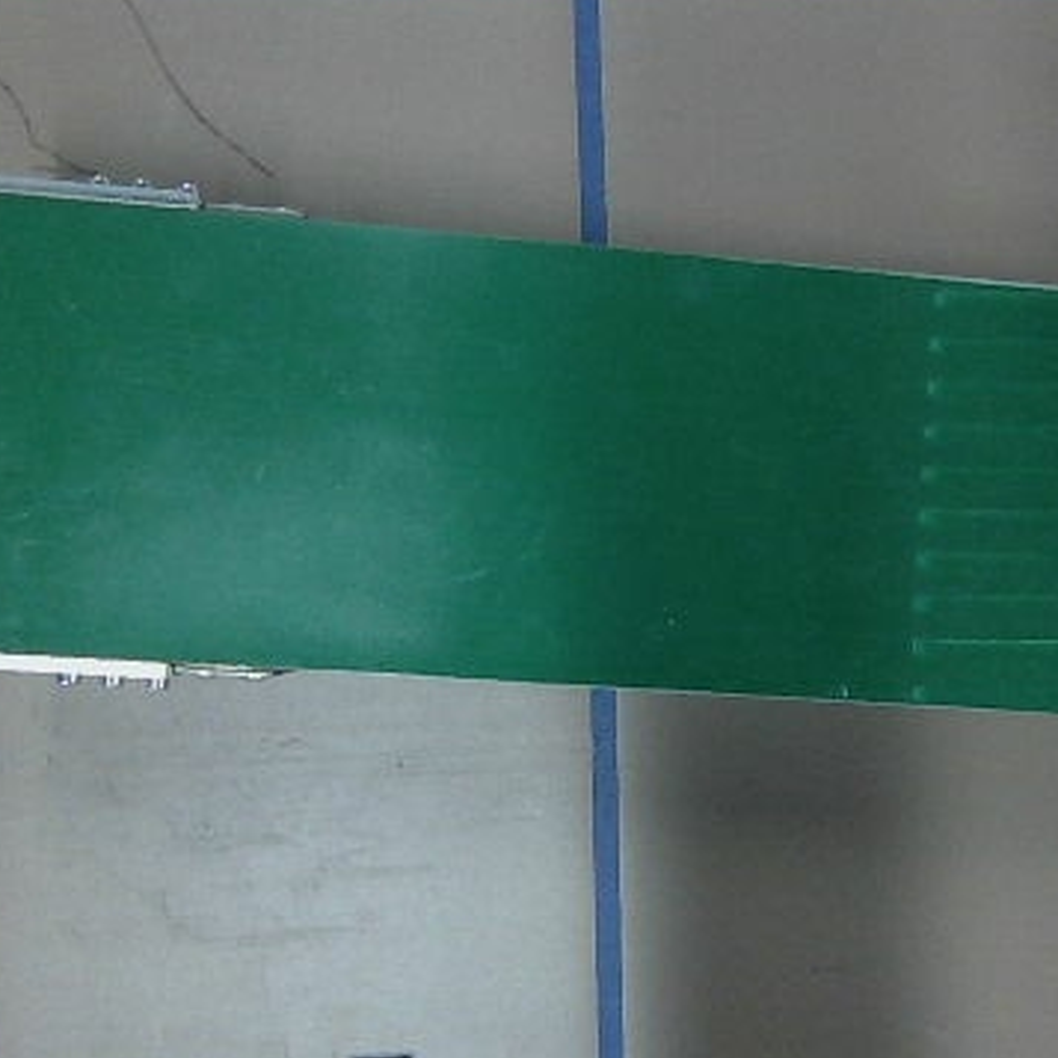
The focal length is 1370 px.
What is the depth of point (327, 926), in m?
0.53
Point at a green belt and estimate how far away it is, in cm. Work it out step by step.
Location: (253, 437)
Edge pixels: (794, 695), (822, 269)
Apparent span = sqrt((822 - 794)^2 + (695 - 269)^2) = 427 px
True span: about 14.7 cm
Distance = focal length * true span / apparent span = 1370 * 14.7 / 427 = 47.2 cm
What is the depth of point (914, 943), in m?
0.55
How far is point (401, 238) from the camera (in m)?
0.46
